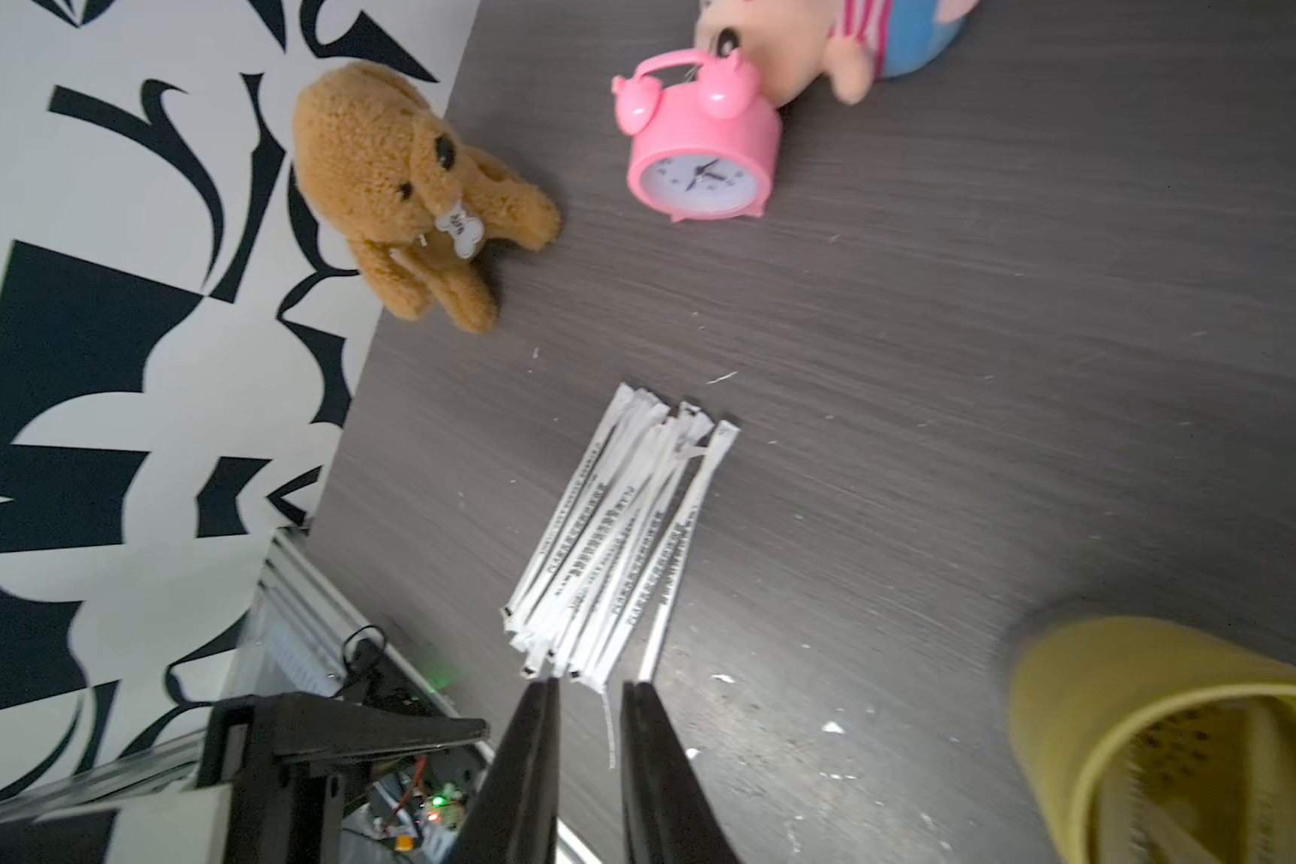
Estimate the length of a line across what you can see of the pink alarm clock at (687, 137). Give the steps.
Actual span ~ 9.7 cm
Edge pixels: (632, 147), (780, 123)
Span in pixels = sqrt((780 - 632)**2 + (147 - 123)**2) = 150 px
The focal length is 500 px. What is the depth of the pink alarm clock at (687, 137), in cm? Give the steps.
Depth = focal length * actual span / span in pixels = 500 * 9.7 / 150 = 32.3 cm
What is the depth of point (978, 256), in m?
0.328
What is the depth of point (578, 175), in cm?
49.2
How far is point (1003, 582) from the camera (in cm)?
30.5
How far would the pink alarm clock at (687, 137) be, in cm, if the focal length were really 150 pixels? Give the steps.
Depth = focal length * actual span / span in pixels = 150 * 9.7 / 150 = 9.7 cm
